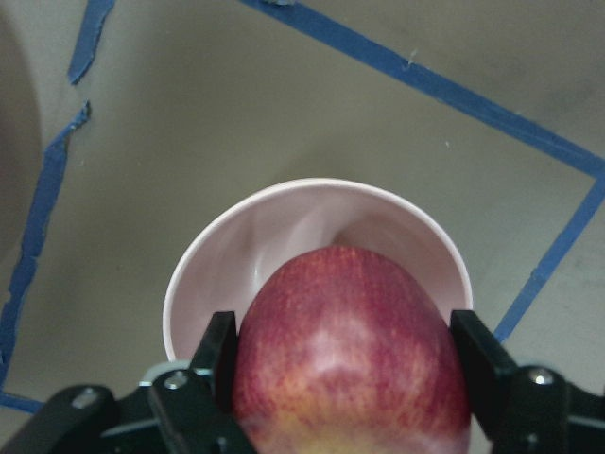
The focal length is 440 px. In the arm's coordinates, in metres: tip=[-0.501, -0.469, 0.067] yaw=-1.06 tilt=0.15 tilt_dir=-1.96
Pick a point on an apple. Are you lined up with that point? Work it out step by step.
Apple: pixel (347, 366)
Going straight down, the gripper lands at: (341, 333)
Offset right in the image: about -0.004 m
Offset up in the image: about 0.018 m, after correcting for the viewing angle (in raw pixels, the point is below the landing spot)
Image right, in the arm's axes = (cos(yaw), sin(yaw)) = (cos(-1.06), sin(-1.06)) = (0.489, -0.872)
Image up, in the arm's axes = (-sin(yaw), cos(yaw)) = (0.872, 0.489)
Move = offset right * image right + offset up * image up = -0.004 * (0.489, -0.872) + 0.018 * (0.872, 0.489) = (0.014, 0.012) m
Target = tip + move = (-0.501, -0.469) + (0.014, 0.012) = (-0.487, -0.457) m
Distance to move = sqrt(0.014^2 + 0.012^2) = 0.018 m
Lined up (within 0.02 m)? 0.018 < 0.02, so yes
